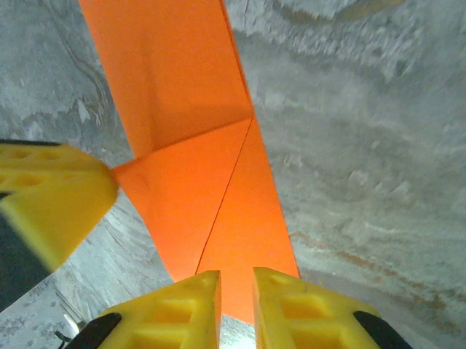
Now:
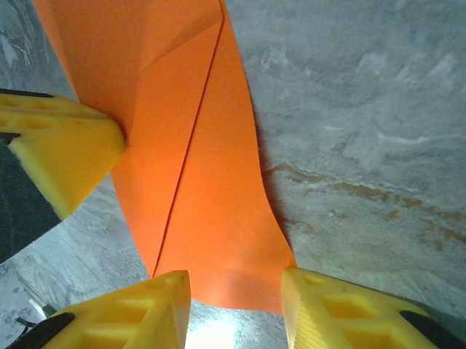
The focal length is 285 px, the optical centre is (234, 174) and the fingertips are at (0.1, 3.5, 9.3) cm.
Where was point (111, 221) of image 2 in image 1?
[155, 255]
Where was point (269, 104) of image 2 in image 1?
[289, 189]
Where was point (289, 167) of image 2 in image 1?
[303, 235]
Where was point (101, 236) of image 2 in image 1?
[144, 266]
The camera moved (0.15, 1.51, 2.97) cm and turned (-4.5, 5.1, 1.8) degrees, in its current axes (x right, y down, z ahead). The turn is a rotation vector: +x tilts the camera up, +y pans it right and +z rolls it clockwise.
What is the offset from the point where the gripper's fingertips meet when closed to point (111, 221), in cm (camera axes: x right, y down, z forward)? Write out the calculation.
In image 1: (155, 255)
Lens distortion: small
Without the rotation = (155, 255) rotated by (4.5, -5.1, -1.8) degrees = (131, 236)
Parallax in x = 131 - 111 = 20 px
Pixels from centre = 131 - 234 = -103 px
Depth = (focal length * move right - pixels from centre * move ahead) / parallax = (285 * 0.15 - (-103) * 2.97) / 20 = (42.75 - (-305.91)) / 20 = 348.66 / 20 = 17.4 cm
Right of the camera = (x - centre x) * depth / focal length = (111 - 234) * 17.4 / 285 = -7.5 cm
Down from the camera = (y - centre y) * depth / focal length = (221 - 174) * 17.4 / 285 = 2.9 cm
From the fingertips = (right, down, depth) - fingertips = (-7.5, 2.9, 17.4) - (0.1, 3.5, 9.3) = (-7.6, -0.6, 8.1) cm
Between the fingers? no
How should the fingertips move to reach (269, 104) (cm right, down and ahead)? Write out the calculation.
In image 1: (289, 189)
Lens distortion: small
Without the rotation = (289, 189) rotated by (4.5, -5.1, -1.8) degrees = (263, 165)
Parallax in y = 165 - 104 = 61 px
Pixels from centre = 165 - 174 = -9 px
Depth = (focal length * move down - pixels from centre * move ahead) / parallax = (285 * 1.51 - (-9) * 2.97) / 61 = (430.35 - (-26.73)) / 61 = 457.08 / 61 = 7.5 cm
Right of the camera = (x - centre x) * depth / focal length = (269 - 234) * 7.5 / 285 = 0.9 cm
Down from the camera = (y - centre y) * depth / focal length = (104 - 174) * 7.5 / 285 = -1.8 cm
From the fingertips = (right, down, depth) - fingertips = (0.9, -1.8, 7.5) - (0.1, 3.5, 9.3) = (0.8, -5.3, -1.8) cm
Between the fingers? no
